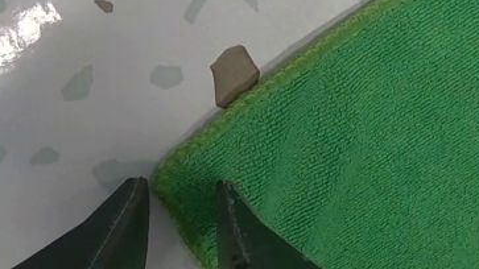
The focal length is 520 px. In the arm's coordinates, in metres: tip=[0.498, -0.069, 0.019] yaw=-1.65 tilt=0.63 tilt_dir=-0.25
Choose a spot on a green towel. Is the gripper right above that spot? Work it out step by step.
Green towel: at (433, 152)
Going straight down, the gripper lands at: (179, 184)
Offset right in the image ≈ 0.081 m
Offset up in the image ≈ 0.005 m
Image right, in the arm's axes = (cos(yaw), sin(yaw)) = (cos(-1.65), sin(-1.65)) = (-0.079, -0.997)
Image up, in the arm's axes = (-sin(yaw), cos(yaw)) = (0.997, -0.079)
Move = offset right · image right + offset up · image up = 0.081 · (-0.079, -0.997) + 0.005 · (0.997, -0.079) = (-0.001, -0.081) m
Goal = tip + move = (0.498, -0.069) + (-0.001, -0.081) = (0.497, -0.150) m
Distance to move = √((-0.001)² + (-0.081)²) = 0.081 m
Lined up (within 0.02 m)? 0.081 ≥ 0.02, so no
